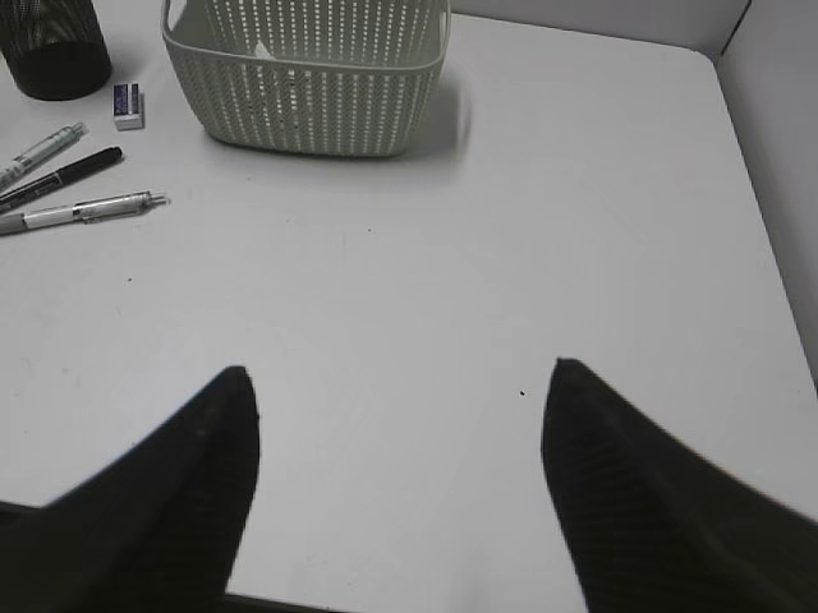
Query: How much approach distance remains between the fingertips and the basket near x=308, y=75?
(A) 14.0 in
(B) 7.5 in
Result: A
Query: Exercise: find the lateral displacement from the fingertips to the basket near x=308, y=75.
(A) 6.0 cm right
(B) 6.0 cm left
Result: B
